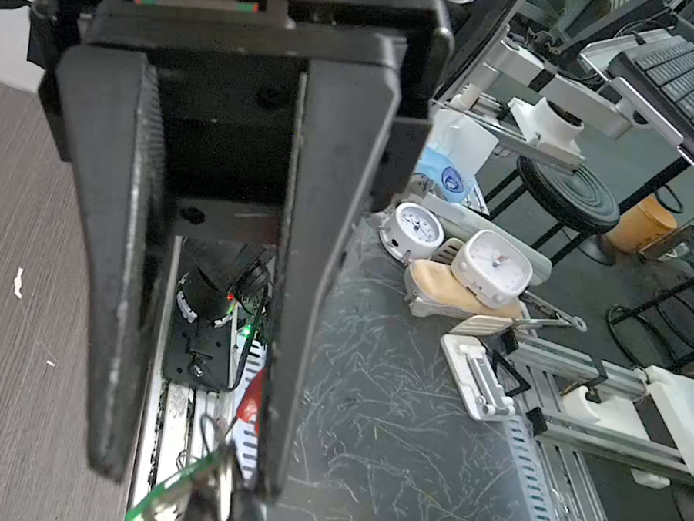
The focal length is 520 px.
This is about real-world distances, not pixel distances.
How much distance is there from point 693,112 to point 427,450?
41.3 centimetres

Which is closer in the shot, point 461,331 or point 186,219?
point 186,219

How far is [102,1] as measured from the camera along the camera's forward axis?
11.2 cm

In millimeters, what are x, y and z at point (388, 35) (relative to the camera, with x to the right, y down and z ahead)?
(9, -54, 136)

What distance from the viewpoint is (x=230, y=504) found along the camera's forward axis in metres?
0.086

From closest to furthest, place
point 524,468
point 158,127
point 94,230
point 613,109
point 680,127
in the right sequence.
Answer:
1. point 94,230
2. point 158,127
3. point 680,127
4. point 524,468
5. point 613,109

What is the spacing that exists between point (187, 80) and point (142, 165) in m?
0.028

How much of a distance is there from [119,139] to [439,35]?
0.274 ft

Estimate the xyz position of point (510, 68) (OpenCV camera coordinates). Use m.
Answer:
(0.202, -0.238, 0.739)

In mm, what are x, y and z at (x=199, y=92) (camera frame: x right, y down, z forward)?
(-35, -38, 117)

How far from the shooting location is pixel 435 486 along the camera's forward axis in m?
0.625

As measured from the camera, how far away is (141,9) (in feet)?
0.366

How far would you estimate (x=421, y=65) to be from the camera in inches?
5.44

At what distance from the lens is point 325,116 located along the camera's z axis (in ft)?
0.362

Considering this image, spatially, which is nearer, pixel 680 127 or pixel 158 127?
pixel 158 127

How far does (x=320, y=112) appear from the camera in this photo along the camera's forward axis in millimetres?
110

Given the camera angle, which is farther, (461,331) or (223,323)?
(461,331)

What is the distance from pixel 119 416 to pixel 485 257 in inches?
29.04

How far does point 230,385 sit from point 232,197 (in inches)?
16.70

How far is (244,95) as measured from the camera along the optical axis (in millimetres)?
119

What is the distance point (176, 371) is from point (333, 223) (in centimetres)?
45.9

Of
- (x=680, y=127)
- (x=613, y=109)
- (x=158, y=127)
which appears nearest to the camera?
(x=158, y=127)

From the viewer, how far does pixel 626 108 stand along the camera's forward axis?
0.757 m
